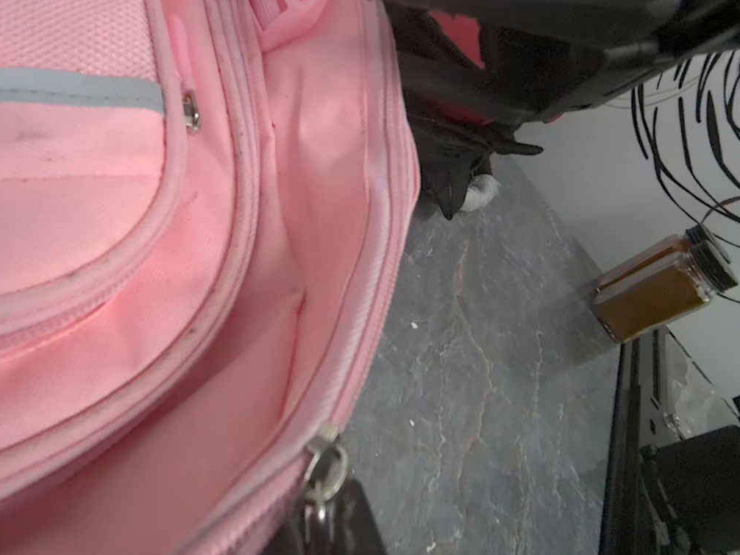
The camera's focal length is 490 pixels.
**The pink backpack or the spice jar: which one is farther away from the camera? Use a full sentence.**
Of the two, the pink backpack and the spice jar, the farther is the spice jar.

**Tell me if the spice jar would slide into a 9 centimeters opening without touching the sides.**
yes

